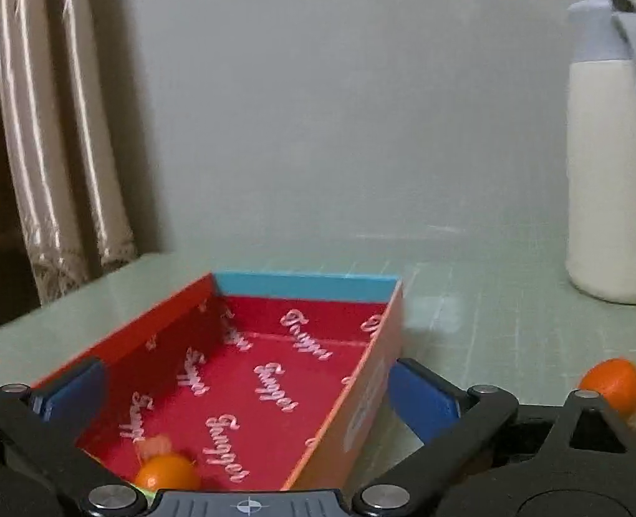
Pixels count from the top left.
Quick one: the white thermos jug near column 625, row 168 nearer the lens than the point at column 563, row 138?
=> yes
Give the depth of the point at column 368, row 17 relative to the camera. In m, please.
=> Its depth is about 0.507 meters.
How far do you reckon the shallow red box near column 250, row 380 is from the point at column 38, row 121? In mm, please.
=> They're about 538 millimeters apart.
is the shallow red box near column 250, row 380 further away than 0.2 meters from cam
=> yes
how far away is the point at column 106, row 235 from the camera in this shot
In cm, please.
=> 66.5 centimeters, roughly.
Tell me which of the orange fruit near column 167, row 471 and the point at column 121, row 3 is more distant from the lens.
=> The more distant is the point at column 121, row 3.
